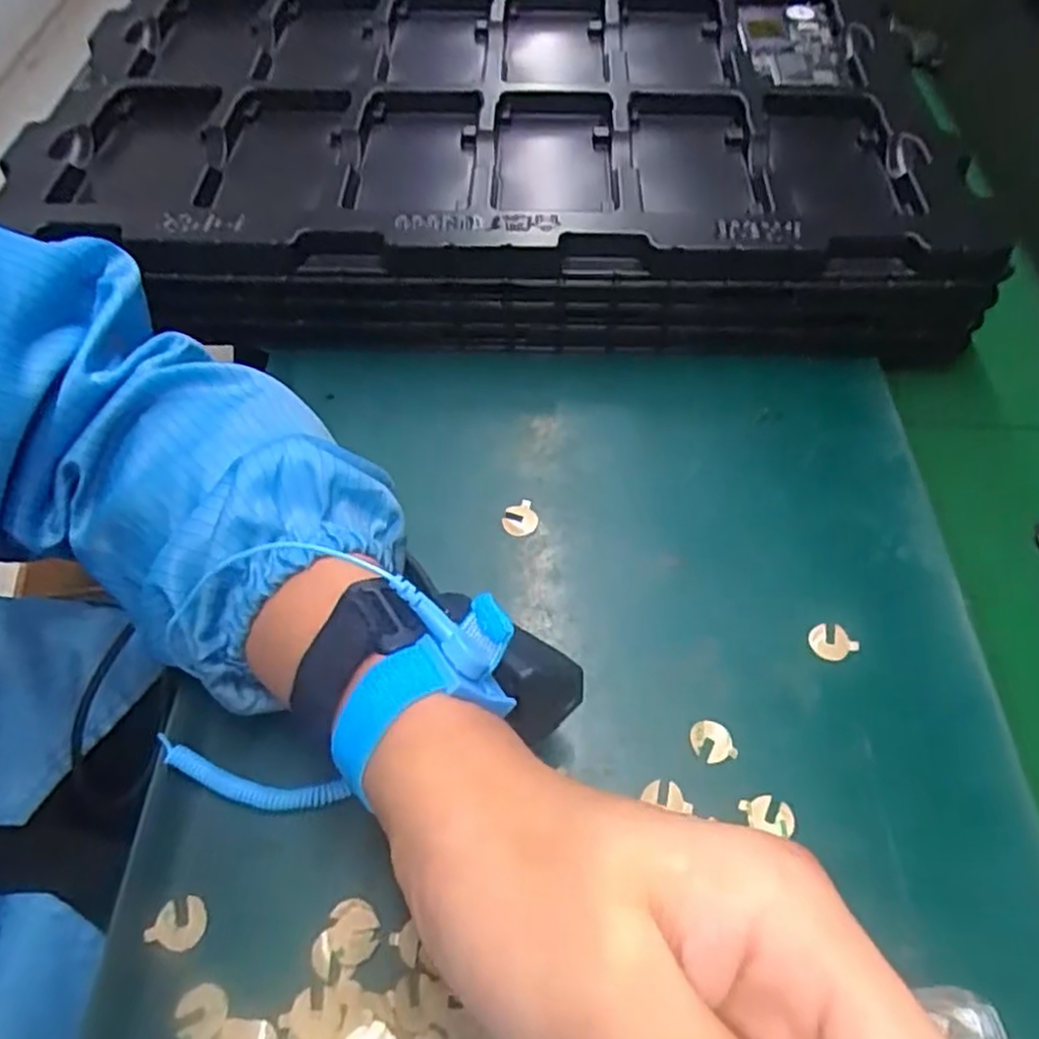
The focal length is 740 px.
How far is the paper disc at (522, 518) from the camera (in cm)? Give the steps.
Endpoints: (502, 528), (536, 513)
True span ≈ 1.9 cm
Apparent span = sqrt((536 - 502)^2 + (528 - 513)^2) = 37 px
Distance = focal length * true span / apparent span = 740 * 1.9 / 37 = 38.0 cm
